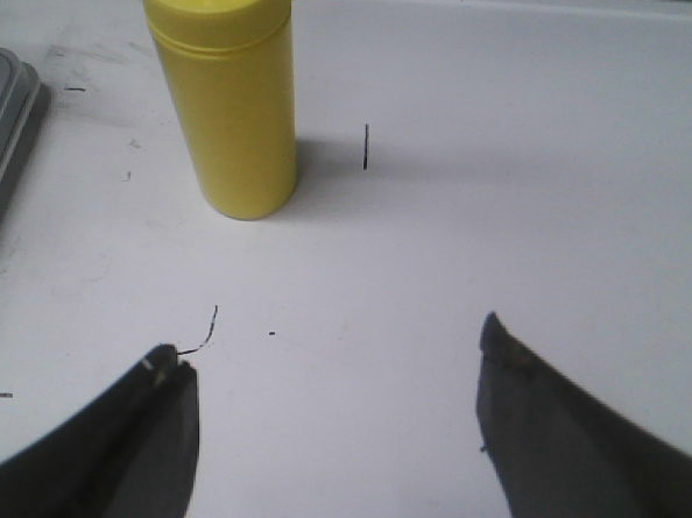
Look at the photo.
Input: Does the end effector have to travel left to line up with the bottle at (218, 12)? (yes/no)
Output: Yes.
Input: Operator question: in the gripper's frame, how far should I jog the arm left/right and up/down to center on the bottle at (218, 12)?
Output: Left by 4.4 cm and up by 7.0 cm.
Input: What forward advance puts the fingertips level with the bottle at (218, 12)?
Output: Roughly 13.7 cm.
